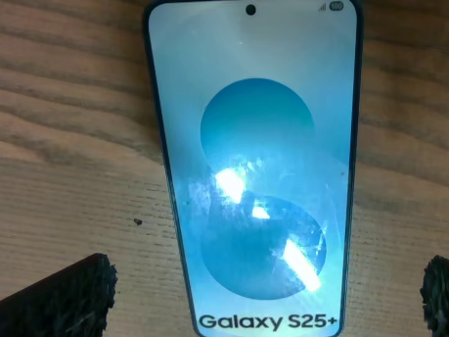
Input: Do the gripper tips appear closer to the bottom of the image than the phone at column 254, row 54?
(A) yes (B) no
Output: (A) yes
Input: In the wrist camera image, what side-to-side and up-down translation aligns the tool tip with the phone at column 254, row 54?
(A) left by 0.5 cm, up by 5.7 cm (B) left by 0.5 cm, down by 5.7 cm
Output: (A) left by 0.5 cm, up by 5.7 cm
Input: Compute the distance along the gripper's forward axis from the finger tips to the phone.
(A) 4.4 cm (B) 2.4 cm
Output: (A) 4.4 cm
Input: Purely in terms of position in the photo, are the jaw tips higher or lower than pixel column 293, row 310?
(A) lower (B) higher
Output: (B) higher
